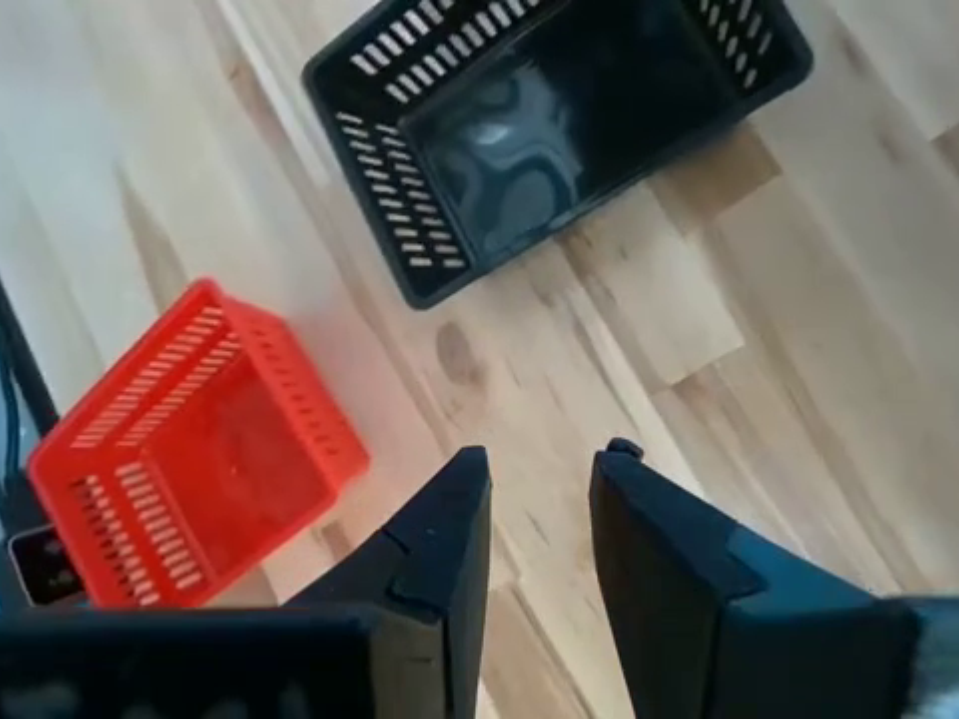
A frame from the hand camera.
**Question:** How wide must the gripper open to fit around the red basket at pixel (204, 452)? [inches] A rough figure will do. Reply in plain English.
**Answer:** Around 6 inches across.

**Question:** Estimate the real-world distance between the black basket at pixel (506, 106) and the red basket at pixel (204, 452). [inches] A rough figure will do. Reply in plain English.
**Answer:** Just about 9 inches.

